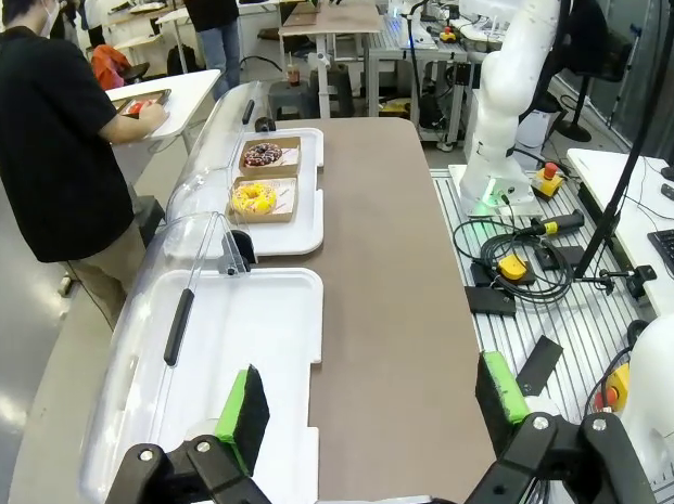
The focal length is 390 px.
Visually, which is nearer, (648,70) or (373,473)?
(373,473)

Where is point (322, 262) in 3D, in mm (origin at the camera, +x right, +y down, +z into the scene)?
(-25, 20, 709)

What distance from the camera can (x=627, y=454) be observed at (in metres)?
0.069

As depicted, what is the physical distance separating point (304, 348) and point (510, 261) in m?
0.535

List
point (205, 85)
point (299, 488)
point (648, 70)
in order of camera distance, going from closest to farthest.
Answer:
point (299, 488), point (205, 85), point (648, 70)

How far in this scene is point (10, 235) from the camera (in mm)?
2180

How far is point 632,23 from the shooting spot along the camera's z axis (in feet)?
7.272

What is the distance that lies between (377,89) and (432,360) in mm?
1989

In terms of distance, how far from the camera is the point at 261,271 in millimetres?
662

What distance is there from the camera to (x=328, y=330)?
24.01 inches

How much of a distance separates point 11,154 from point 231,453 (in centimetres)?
95.3

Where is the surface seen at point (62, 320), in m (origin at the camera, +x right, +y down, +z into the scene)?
(-1.430, 0.353, 1.678)

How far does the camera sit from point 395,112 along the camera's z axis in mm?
2473

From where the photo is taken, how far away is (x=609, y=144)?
9.250ft

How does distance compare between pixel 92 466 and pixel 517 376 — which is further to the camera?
pixel 517 376

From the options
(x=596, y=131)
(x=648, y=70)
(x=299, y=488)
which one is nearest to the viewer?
(x=299, y=488)

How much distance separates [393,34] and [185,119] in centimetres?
173.2

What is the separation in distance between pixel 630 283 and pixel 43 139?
1417mm

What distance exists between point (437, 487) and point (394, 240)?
17.74 inches

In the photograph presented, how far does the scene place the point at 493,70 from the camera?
793mm

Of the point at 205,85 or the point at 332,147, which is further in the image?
the point at 205,85

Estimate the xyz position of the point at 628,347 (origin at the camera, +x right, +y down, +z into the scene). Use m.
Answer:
(0.638, 0.206, 0.673)

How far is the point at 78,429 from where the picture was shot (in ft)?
4.198
